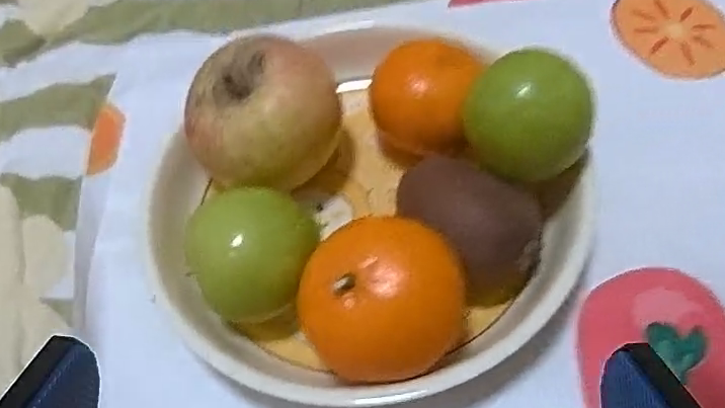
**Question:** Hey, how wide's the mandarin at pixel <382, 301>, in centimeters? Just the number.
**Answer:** 5.8

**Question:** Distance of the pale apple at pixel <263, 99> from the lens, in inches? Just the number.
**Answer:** 10.0

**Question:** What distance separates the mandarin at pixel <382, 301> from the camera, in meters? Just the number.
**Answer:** 0.201

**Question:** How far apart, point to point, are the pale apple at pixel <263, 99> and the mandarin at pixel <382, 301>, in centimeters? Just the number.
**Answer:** 10.0

